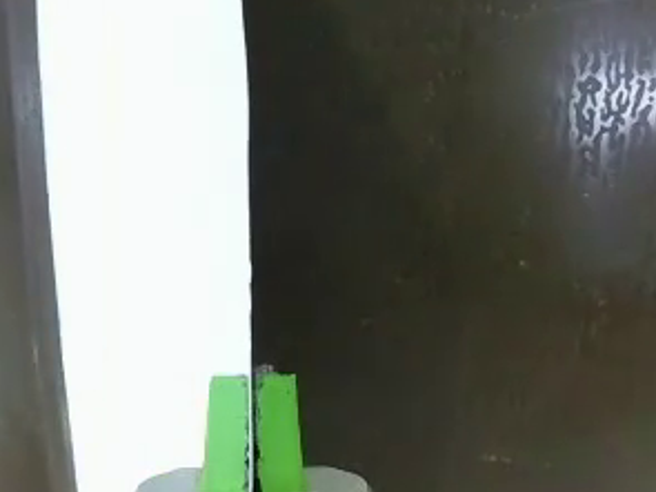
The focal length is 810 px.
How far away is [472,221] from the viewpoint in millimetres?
185

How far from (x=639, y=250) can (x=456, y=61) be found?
0.059 m

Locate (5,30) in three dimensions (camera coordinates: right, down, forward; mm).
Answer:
(-107, -71, 244)

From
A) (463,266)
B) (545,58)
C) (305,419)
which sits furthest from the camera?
(305,419)

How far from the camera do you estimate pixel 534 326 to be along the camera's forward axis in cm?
18.4

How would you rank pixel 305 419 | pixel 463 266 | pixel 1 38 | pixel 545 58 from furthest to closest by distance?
pixel 1 38 → pixel 305 419 → pixel 463 266 → pixel 545 58

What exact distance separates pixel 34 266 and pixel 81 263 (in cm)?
2.5

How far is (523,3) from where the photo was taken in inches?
6.54

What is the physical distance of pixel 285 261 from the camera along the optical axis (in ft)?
0.699

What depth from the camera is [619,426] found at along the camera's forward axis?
179mm

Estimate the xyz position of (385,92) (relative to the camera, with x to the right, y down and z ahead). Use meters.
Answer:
(0.014, -0.036, 0.187)

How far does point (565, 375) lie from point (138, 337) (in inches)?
5.24

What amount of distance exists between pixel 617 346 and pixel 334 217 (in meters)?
0.077

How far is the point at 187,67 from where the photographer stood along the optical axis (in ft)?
0.696

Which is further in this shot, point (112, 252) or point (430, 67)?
point (112, 252)

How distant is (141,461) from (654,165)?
0.191m

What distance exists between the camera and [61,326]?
0.266 metres

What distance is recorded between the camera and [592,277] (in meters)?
0.174

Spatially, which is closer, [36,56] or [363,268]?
[363,268]

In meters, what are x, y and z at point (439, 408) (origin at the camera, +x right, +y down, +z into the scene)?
(0.029, 0.042, 0.202)

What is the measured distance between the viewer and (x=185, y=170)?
0.222 m

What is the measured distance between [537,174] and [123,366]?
5.90 inches

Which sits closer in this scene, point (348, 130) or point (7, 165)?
point (348, 130)
